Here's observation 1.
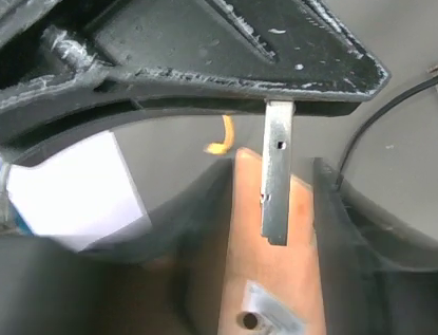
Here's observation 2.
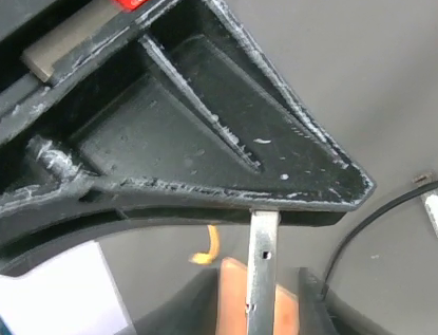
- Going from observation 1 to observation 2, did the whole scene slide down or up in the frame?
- down
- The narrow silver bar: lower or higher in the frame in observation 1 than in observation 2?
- higher
